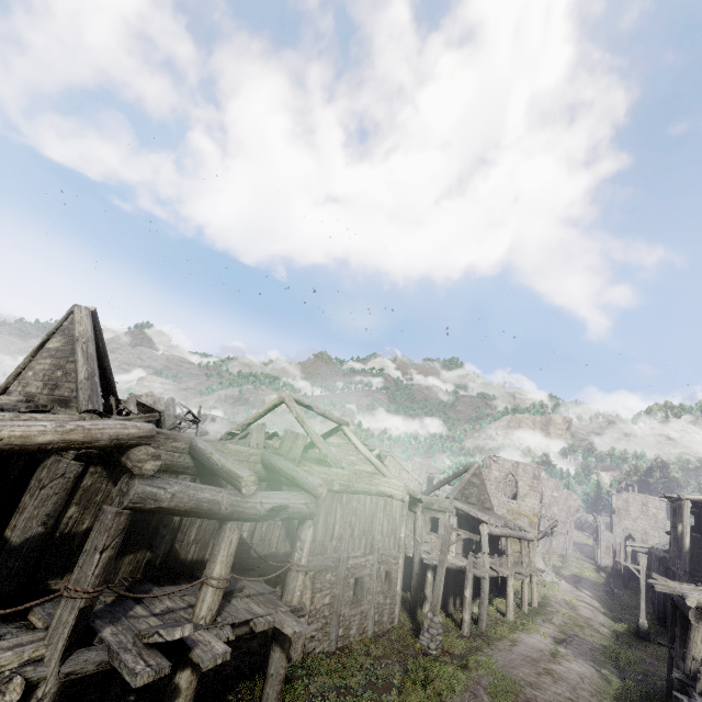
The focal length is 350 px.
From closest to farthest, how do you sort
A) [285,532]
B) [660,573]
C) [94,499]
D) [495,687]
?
[94,499], [285,532], [495,687], [660,573]

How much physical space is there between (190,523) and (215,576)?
2315 millimetres

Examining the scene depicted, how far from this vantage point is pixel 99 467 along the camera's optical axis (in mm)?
7074

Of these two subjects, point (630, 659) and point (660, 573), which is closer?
point (630, 659)

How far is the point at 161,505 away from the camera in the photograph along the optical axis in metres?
5.80

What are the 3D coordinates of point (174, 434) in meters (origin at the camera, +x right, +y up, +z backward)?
(-4.19, -2.00, -8.35)

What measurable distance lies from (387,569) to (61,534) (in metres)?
12.8

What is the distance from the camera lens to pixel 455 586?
2141cm

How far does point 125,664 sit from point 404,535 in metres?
13.9

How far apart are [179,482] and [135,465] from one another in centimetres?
92

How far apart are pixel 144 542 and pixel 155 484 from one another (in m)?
2.93

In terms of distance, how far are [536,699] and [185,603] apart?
13.5 metres

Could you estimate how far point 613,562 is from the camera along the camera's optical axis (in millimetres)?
46688

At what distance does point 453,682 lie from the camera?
11492 mm

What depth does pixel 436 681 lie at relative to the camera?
36.5ft

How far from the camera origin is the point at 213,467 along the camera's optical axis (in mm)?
7785

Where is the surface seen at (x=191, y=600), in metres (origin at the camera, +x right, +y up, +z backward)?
(-3.20, -5.00, -7.03)

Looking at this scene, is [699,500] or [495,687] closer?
[495,687]

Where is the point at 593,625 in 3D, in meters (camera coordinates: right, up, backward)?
(17.47, -19.75, -25.23)

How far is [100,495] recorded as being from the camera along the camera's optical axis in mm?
7043

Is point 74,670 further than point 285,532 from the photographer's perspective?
No

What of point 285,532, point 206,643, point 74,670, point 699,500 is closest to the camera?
point 74,670

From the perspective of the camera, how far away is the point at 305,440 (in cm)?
1177
